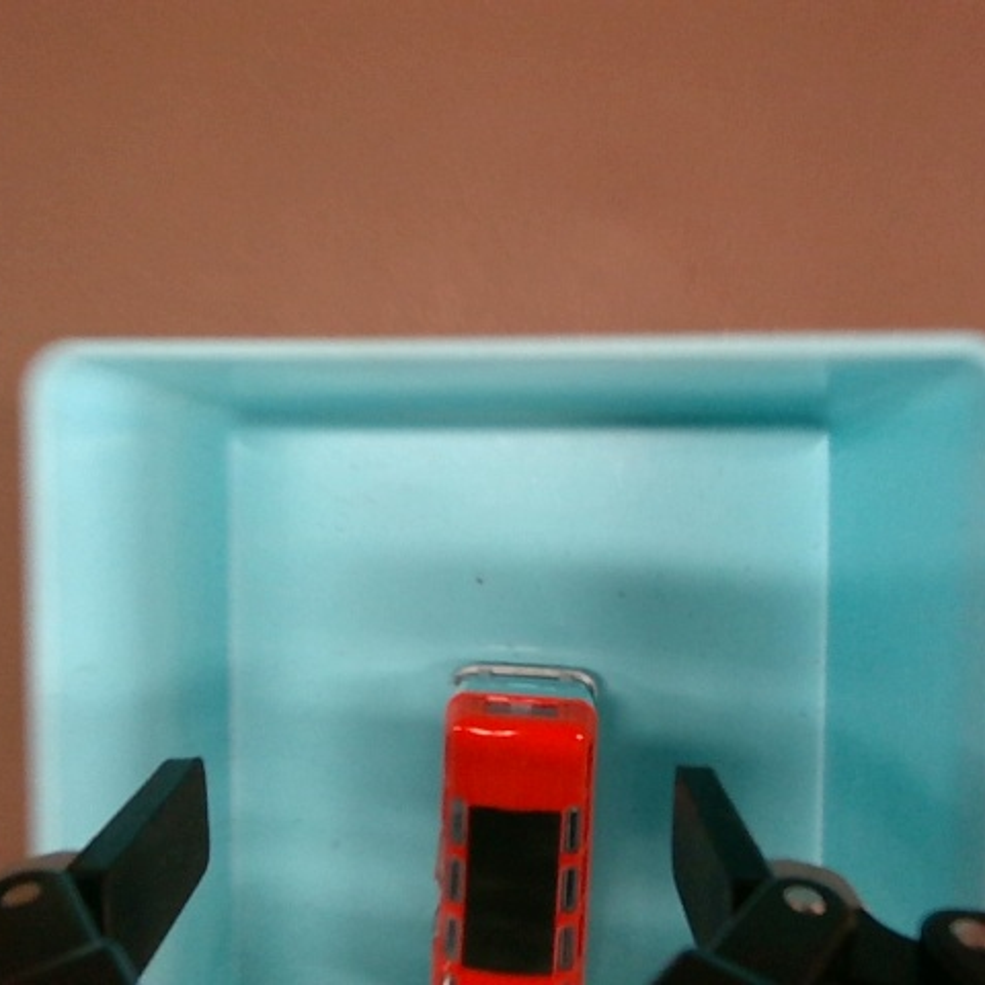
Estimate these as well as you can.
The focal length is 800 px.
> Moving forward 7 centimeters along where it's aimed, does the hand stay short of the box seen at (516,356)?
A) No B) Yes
A
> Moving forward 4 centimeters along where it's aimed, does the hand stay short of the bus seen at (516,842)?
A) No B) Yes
B
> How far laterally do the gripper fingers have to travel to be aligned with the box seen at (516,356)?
Right by 0.016 meters.
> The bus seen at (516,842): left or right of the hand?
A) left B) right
B
